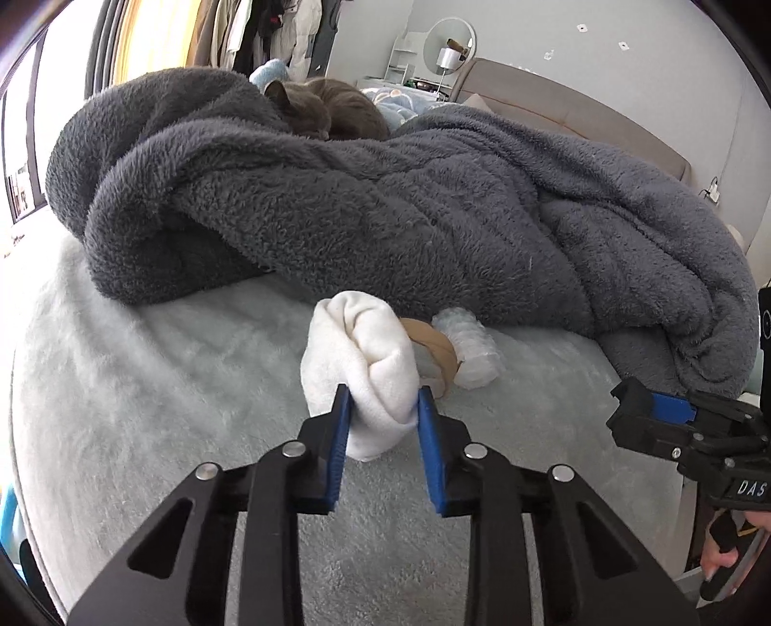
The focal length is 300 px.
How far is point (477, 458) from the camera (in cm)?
7.1
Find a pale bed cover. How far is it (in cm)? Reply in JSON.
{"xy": [145, 385], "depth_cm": 12.1}
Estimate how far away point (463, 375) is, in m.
0.172
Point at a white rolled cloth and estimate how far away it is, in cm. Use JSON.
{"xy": [359, 347], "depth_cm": 12.3}
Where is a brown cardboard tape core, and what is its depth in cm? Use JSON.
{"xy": [434, 347], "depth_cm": 15.0}
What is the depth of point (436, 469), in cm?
7.1
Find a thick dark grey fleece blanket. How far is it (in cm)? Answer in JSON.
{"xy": [386, 202], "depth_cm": 20.2}
